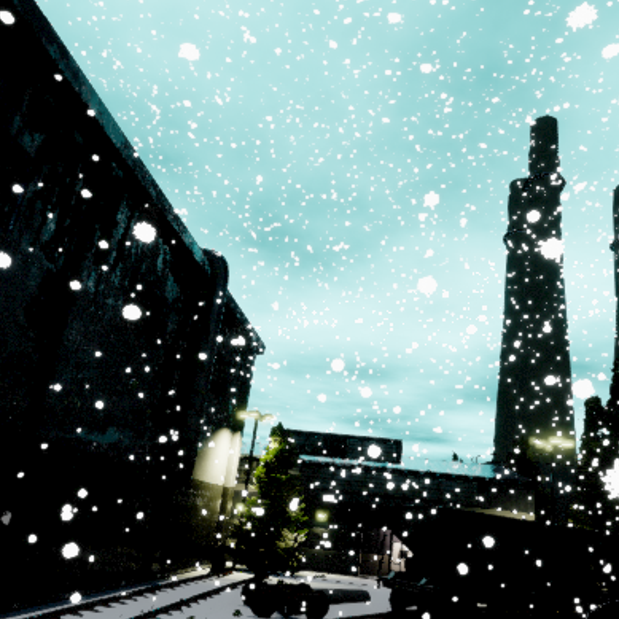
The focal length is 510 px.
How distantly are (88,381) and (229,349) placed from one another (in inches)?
602

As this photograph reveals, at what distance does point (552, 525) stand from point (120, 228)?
22825 mm

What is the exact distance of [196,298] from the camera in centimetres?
2845

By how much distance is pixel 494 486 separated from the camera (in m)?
34.3

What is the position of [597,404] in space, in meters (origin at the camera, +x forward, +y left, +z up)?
(45.22, -27.17, -9.10)

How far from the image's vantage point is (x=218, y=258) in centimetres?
2769

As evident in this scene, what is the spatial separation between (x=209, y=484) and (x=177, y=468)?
870 cm

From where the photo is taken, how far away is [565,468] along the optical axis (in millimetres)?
59257

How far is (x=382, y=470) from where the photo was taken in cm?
3597

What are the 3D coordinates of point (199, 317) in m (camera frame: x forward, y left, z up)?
(27.89, 5.76, -0.64)

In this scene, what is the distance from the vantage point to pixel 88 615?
47.8 feet

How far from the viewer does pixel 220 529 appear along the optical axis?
107 ft

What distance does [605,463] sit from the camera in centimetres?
3908

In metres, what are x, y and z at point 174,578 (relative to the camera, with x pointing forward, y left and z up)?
(17.08, 4.71, -9.46)

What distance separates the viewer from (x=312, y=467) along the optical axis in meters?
36.9

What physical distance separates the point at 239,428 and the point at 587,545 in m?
22.6
